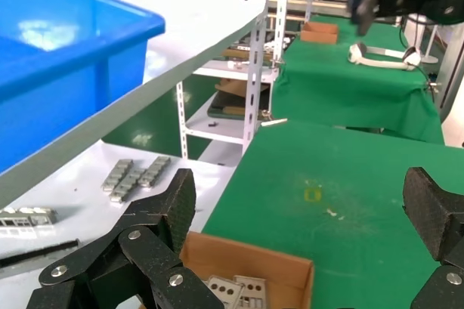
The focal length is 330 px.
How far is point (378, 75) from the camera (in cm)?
129.0
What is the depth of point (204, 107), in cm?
192.3
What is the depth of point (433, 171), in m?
0.726
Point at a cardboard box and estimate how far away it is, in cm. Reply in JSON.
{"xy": [318, 32], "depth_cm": 182.5}
